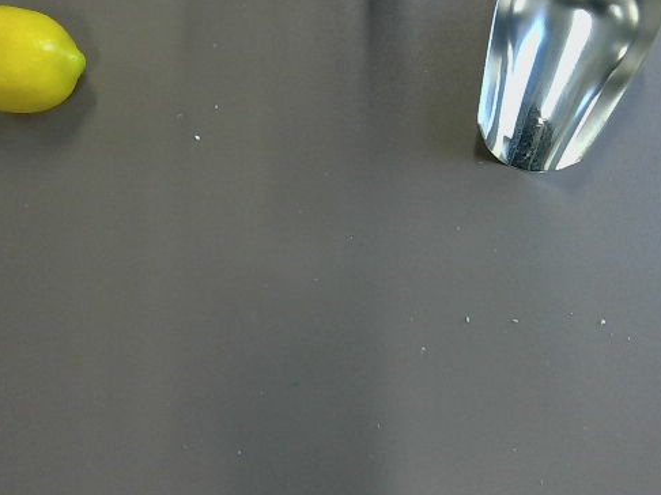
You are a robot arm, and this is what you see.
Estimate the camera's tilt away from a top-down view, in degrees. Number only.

9

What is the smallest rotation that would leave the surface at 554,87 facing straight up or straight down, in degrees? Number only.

8

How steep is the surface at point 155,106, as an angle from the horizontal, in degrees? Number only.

0

